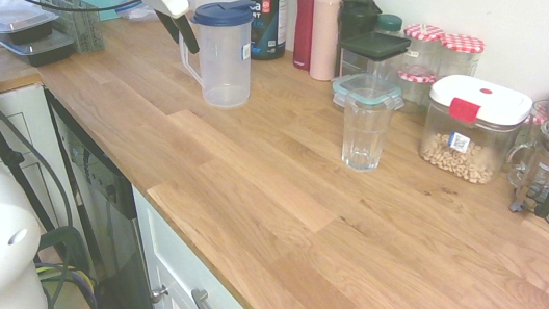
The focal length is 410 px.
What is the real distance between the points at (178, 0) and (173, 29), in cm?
16.5
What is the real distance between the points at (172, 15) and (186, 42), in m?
0.088
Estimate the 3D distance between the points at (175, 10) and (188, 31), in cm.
7.8
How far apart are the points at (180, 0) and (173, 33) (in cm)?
16.9
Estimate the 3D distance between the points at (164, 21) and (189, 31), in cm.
9.7
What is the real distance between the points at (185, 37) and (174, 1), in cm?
9.7
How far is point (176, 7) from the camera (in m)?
0.734
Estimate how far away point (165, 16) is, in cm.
87.1
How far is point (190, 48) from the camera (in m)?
0.831
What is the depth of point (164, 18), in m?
0.872
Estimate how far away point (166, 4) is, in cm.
72.5
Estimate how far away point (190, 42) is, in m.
0.824
